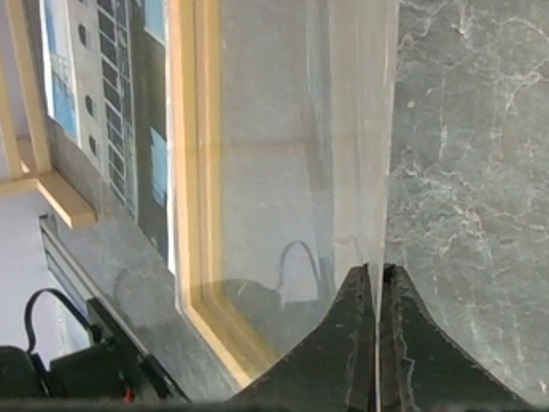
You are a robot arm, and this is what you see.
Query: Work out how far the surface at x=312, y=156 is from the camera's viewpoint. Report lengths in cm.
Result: 31.7
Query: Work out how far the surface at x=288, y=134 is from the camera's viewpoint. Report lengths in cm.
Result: 32.9
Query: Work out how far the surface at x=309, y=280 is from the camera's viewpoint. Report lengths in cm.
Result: 34.6
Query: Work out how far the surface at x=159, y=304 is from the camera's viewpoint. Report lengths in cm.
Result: 58.0
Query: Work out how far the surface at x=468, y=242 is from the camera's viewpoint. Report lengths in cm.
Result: 23.7
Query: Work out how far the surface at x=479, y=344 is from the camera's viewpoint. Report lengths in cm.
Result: 24.4
